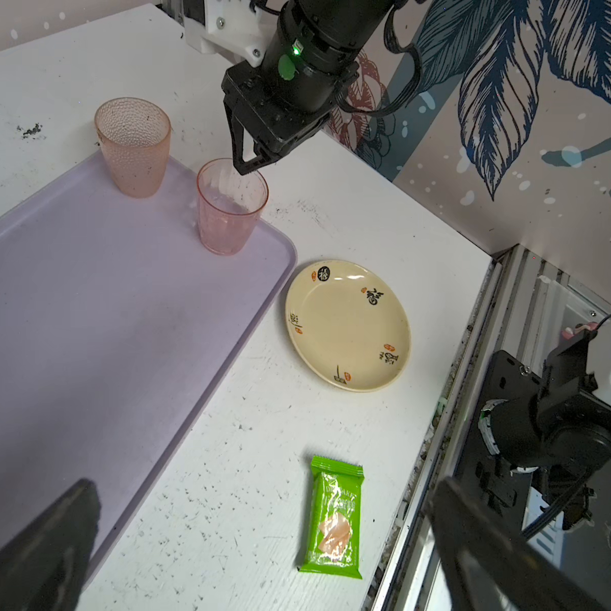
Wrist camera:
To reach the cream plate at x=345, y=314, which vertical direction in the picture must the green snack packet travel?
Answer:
up
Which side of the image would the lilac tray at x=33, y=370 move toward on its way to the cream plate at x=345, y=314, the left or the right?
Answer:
right
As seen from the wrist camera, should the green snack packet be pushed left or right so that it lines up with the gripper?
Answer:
left
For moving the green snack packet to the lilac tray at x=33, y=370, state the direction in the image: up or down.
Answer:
up
